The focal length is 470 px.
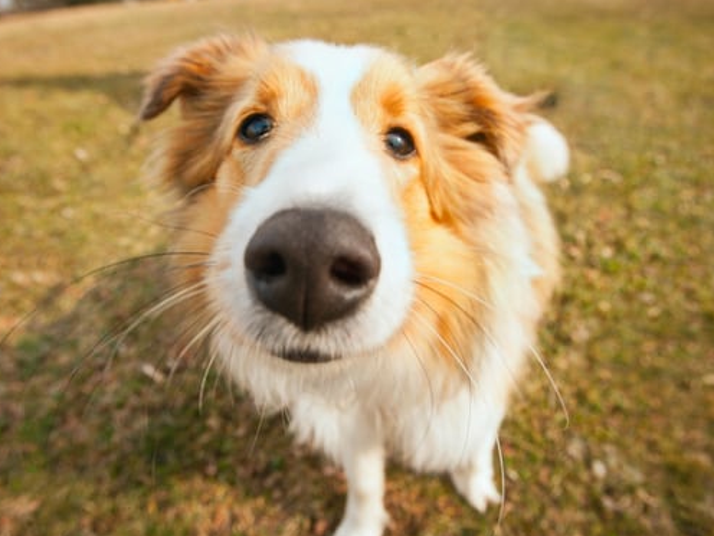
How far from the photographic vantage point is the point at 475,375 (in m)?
2.22

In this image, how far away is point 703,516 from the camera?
2762mm

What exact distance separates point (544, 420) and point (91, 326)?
12.3ft

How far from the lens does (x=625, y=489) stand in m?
2.90

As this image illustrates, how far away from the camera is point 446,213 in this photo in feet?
6.88

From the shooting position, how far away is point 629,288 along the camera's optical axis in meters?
4.31

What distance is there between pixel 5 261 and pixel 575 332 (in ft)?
19.2

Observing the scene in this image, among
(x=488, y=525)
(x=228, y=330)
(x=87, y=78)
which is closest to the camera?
(x=228, y=330)

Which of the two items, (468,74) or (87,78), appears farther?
(87,78)

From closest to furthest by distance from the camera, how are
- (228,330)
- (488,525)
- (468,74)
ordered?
1. (228,330)
2. (468,74)
3. (488,525)

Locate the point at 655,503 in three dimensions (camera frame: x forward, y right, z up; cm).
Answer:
(283, 175, -138)

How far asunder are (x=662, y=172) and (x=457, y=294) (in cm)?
563

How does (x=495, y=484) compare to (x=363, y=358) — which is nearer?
(x=363, y=358)

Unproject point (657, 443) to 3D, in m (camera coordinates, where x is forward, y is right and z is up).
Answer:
(3.14, 1.96, -1.14)

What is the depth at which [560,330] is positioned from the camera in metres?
3.89

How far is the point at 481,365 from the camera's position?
2.23 m

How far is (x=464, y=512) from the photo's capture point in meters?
2.80

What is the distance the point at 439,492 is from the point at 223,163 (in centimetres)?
228

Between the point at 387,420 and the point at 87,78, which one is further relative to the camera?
the point at 87,78

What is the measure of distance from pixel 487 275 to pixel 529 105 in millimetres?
982

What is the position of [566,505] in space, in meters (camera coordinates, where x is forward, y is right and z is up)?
(2.84, 1.24, -1.40)

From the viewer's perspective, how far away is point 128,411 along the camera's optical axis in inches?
134

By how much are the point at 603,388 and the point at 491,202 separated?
210 cm
